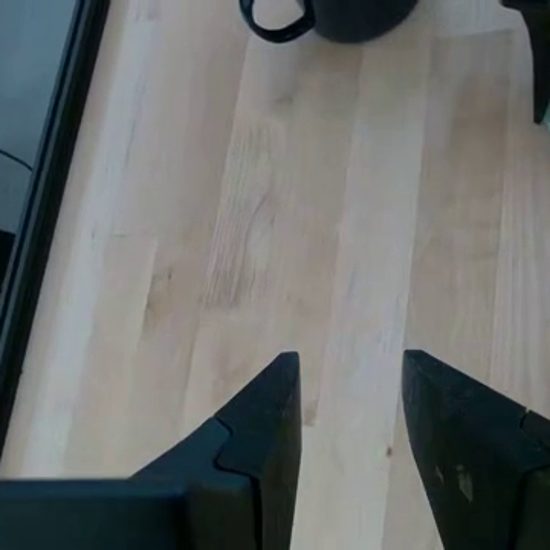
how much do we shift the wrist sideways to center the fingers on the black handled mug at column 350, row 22 2.1 cm right, more or less.
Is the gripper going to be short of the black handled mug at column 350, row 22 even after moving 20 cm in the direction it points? yes
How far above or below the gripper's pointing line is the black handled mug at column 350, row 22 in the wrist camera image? Jog 10.5 cm up.
